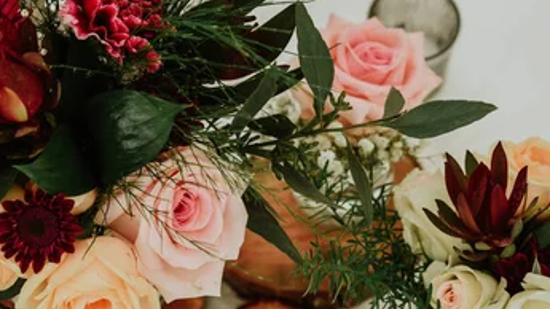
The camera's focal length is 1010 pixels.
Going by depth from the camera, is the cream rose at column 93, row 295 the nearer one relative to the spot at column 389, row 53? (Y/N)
Y
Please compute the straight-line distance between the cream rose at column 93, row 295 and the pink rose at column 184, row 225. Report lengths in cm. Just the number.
5.5
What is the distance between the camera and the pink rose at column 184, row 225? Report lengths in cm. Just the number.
47.5
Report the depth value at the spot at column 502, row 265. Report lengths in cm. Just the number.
50.9
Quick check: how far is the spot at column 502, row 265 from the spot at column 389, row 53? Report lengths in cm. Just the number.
15.5
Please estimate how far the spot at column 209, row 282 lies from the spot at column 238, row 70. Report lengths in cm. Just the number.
10.8
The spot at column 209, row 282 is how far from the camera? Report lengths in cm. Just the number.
49.4
